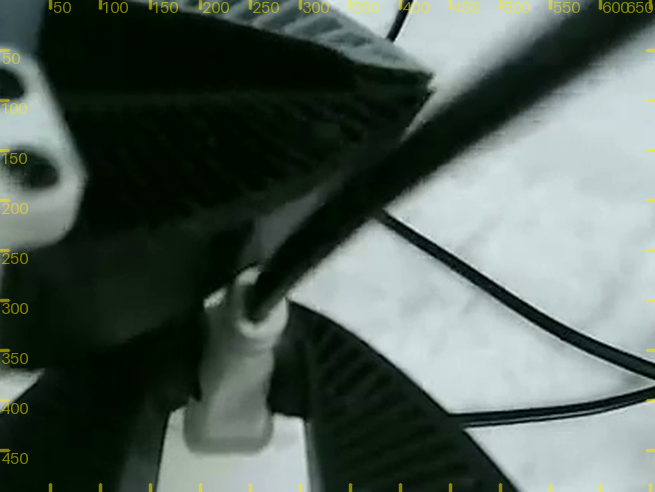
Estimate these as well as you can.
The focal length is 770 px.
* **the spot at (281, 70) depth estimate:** 11.7 cm
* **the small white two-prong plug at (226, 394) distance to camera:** 12.1 cm
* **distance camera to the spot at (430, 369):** 26.6 cm
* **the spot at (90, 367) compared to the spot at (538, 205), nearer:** the spot at (90, 367)
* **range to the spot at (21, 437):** 9.5 cm
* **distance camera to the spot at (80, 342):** 9.4 cm
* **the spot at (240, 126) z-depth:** 10.6 cm
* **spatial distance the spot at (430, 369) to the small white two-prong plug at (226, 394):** 15.5 cm
